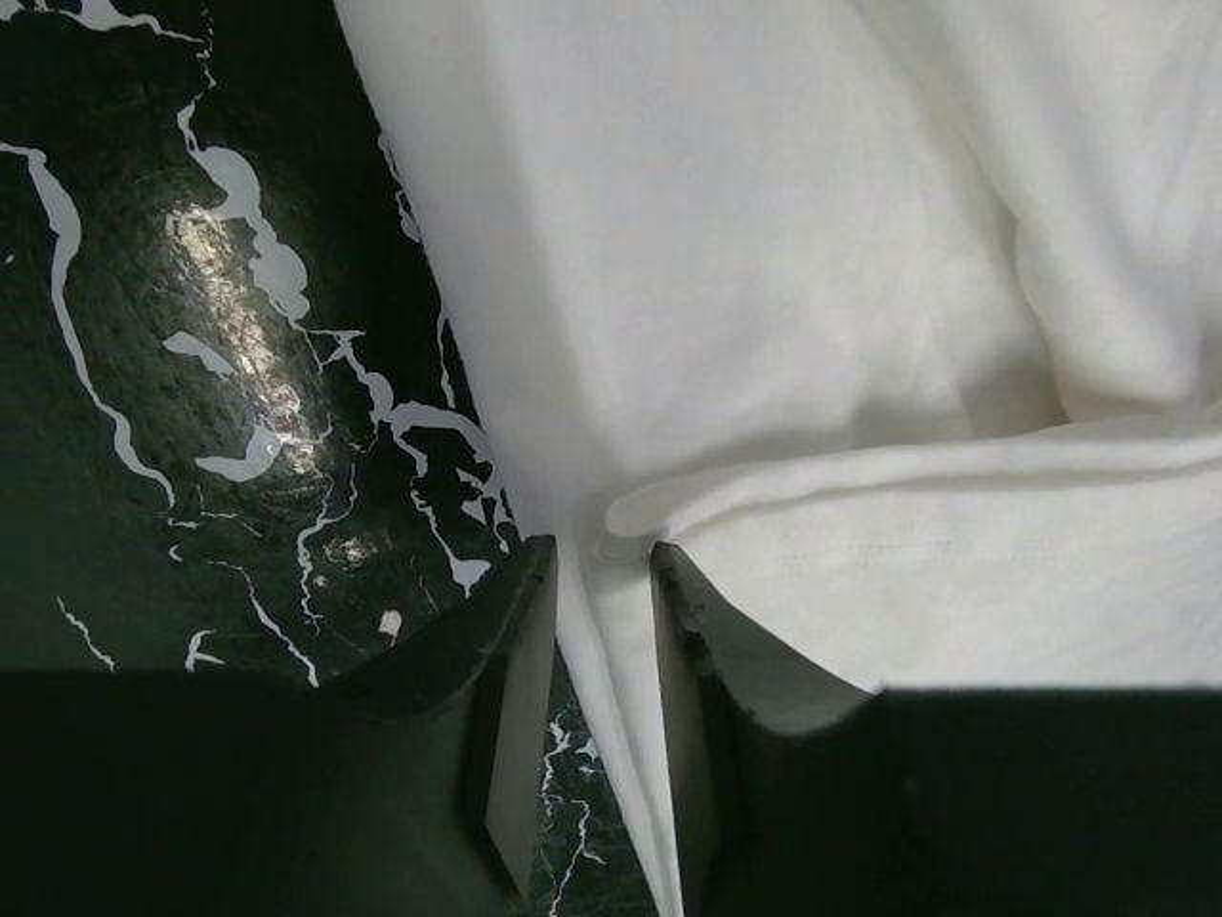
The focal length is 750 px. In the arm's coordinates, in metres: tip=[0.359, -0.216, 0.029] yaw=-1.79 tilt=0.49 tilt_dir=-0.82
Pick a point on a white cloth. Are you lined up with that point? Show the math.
White cloth: at (833, 291)
Going straight down, the gripper lands at: (596, 546)
Error right in the picture ~ 0.047 m
Error up in the picture ~ 0.051 m
Picture right, in the arm's axes = (cos(yaw), sin(yaw)) = (cos(-1.79), sin(-1.79)) = (-0.217, -0.976)
Picture up, in the arm's axes = (-sin(yaw), cos(yaw)) = (0.976, -0.217)
Move = error right * picture right + error up * picture up = 0.047 * (-0.217, -0.976) + 0.051 * (0.976, -0.217) = (0.040, -0.057) m
Goal = tip + move = (0.359, -0.216) + (0.040, -0.057) = (0.399, -0.273) m
Distance to move = sqrt(0.040**2 + (-0.057)**2) = 0.070 m
Lined up (within 0.02 m)? 0.070 >= 0.02, so no
